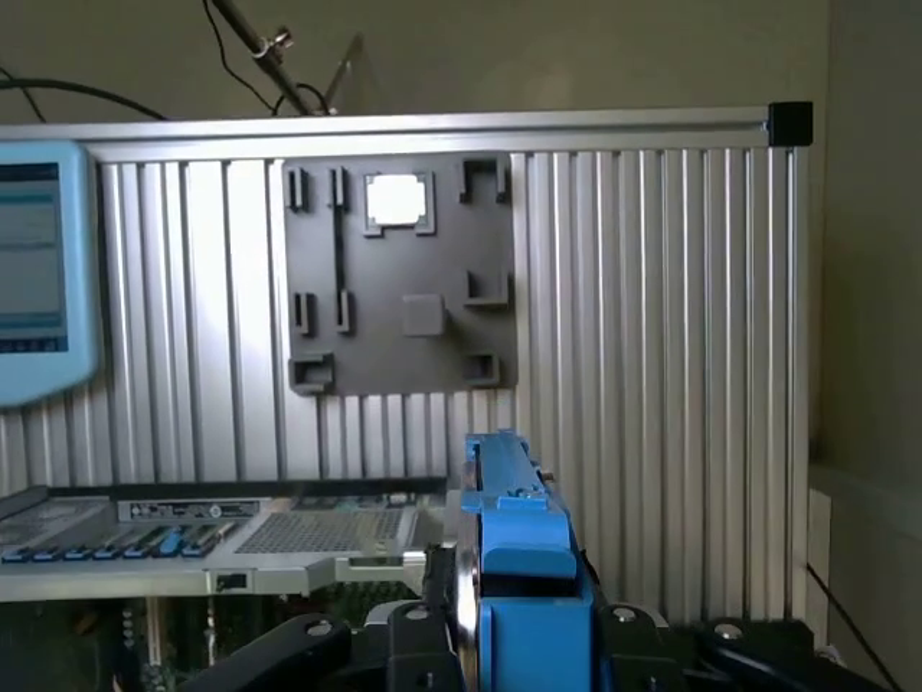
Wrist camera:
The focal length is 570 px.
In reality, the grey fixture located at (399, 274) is 20.4 centimetres wide.
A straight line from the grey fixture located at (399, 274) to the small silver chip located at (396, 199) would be 6.6 centimetres long.
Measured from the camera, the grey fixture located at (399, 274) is 51.6 centimetres away.
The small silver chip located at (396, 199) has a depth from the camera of 49.8 centimetres.
